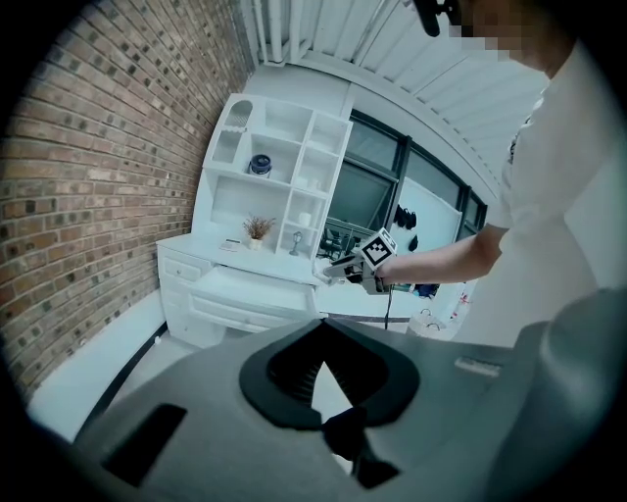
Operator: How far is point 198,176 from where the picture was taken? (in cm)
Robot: 97.8
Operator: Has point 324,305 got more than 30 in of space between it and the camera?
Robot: yes
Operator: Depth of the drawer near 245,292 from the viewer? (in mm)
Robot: 714
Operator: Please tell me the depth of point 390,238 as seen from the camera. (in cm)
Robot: 34.9
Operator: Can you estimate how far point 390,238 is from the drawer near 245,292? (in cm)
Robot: 71.4
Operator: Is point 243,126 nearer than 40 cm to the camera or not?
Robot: no
